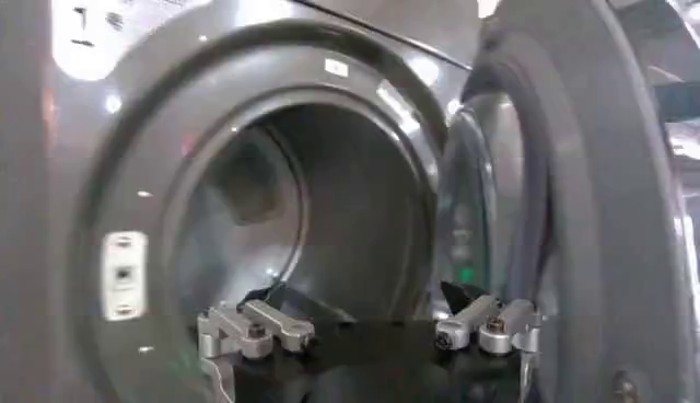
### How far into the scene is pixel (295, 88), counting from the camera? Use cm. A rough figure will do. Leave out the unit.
45

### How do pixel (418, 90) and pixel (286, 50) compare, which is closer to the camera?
pixel (286, 50)

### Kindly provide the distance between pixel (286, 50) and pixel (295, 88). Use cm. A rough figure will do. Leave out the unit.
4

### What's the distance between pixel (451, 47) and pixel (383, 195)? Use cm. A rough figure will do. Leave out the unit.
28

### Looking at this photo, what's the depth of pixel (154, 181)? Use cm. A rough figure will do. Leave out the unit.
36

